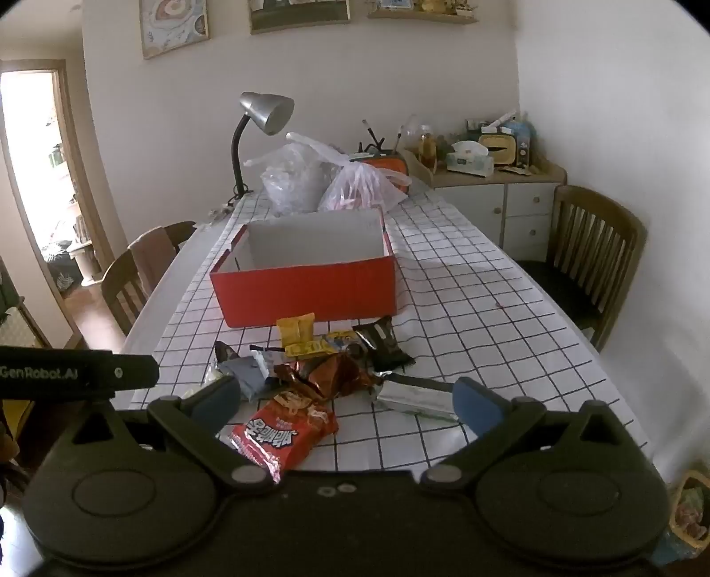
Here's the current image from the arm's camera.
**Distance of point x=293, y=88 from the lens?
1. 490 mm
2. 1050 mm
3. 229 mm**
2

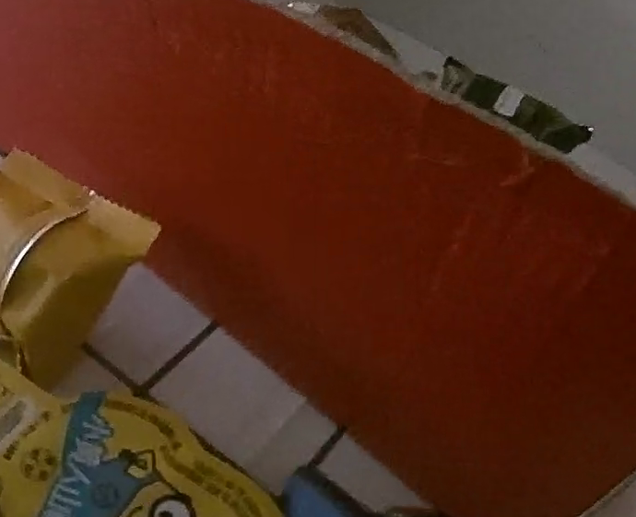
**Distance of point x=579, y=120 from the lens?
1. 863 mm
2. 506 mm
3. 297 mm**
3

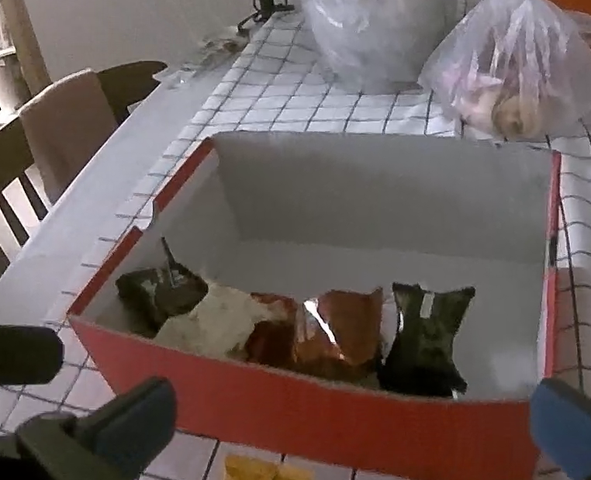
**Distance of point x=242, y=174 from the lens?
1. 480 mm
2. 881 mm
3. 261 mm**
1

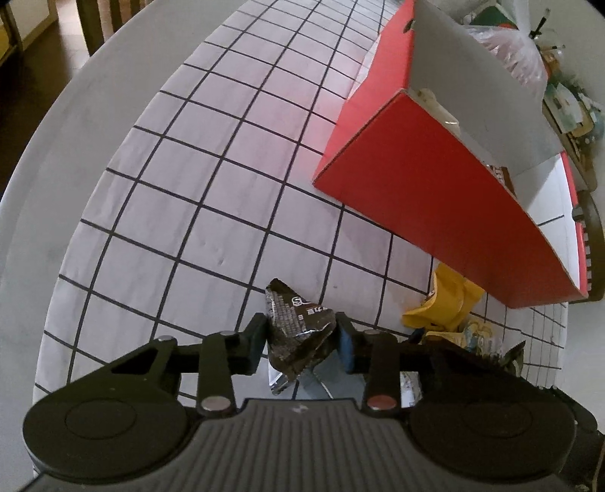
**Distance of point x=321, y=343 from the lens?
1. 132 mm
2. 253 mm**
1

